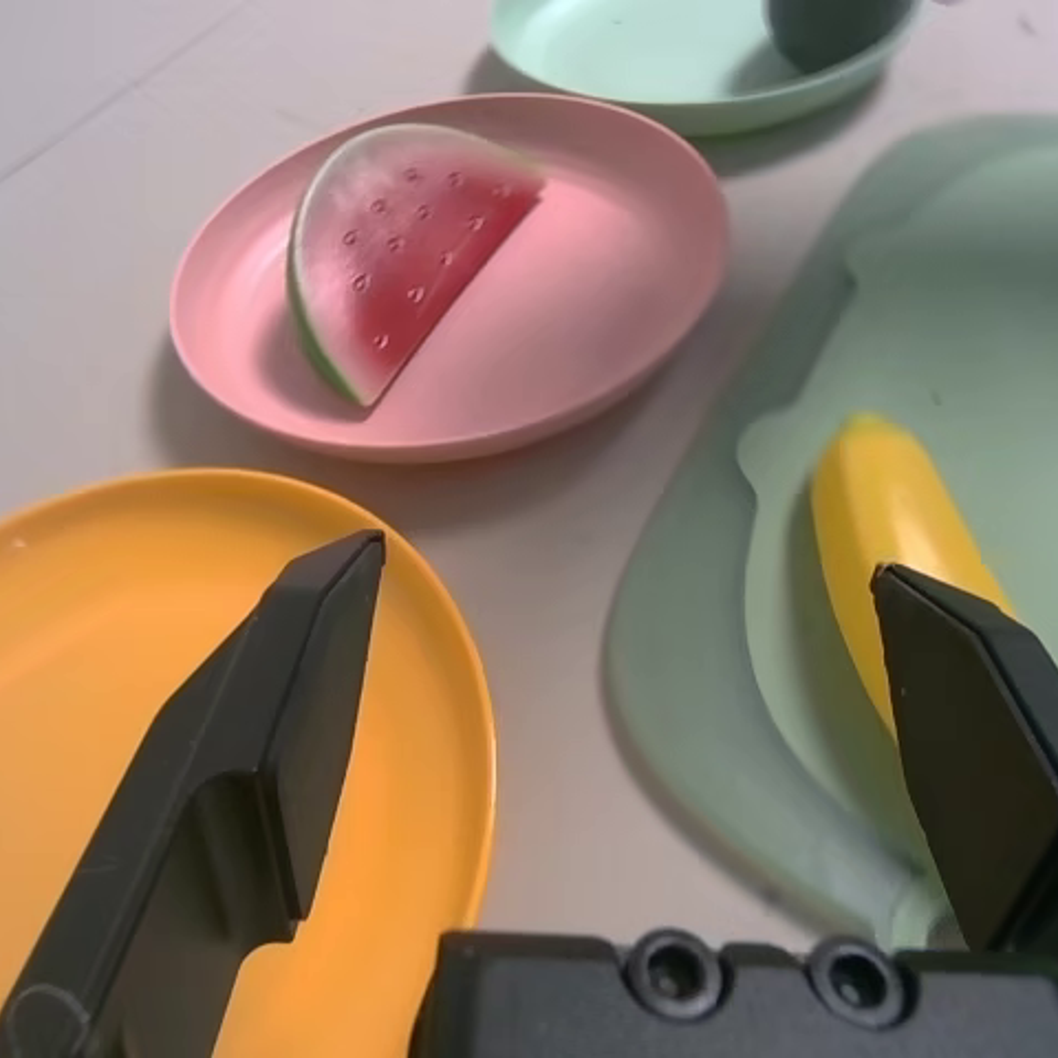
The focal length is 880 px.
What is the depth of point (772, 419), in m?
0.271
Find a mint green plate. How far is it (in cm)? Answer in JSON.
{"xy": [693, 65], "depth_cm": 39.7}
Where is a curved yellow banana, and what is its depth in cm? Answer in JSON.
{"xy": [882, 505], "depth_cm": 20.8}
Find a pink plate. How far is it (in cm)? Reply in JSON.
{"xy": [589, 296], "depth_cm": 31.6}
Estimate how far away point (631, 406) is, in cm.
28.7
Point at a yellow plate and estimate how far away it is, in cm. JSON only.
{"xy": [16, 666], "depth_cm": 25.1}
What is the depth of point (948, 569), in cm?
19.6
